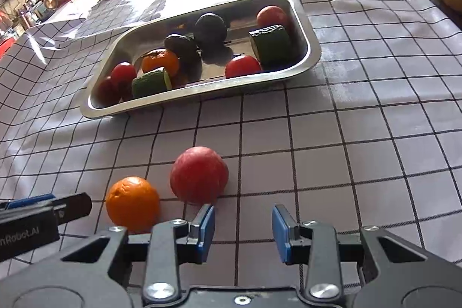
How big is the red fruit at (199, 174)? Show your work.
Real size ~ 3.9 cm
Endpoints: (190, 202), (208, 148)
Apparent size = sqrt((208 - 190)**2 + (202 - 148)**2) = 57 px
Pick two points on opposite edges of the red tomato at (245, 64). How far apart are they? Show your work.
Real size ~ 3.1 cm
Endpoints: (225, 68), (259, 62)
Apparent size = sqrt((259 - 225)**2 + (68 - 62)**2) = 35 px
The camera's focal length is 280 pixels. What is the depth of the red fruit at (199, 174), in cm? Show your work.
Depth = focal length * real size / apparent size = 280 * 3.9 / 57 = 19.2 cm
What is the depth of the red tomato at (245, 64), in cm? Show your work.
Depth = focal length * real size / apparent size = 280 * 3.1 / 35 = 24.8 cm
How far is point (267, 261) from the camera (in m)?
0.164
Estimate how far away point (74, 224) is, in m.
0.209
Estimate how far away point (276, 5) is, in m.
0.321
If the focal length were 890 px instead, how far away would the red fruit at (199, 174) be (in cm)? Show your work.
Depth = focal length * real size / apparent size = 890 * 3.9 / 57 = 60.9 cm
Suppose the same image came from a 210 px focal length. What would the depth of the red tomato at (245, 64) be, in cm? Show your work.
Depth = focal length * real size / apparent size = 210 * 3.1 / 35 = 18.6 cm
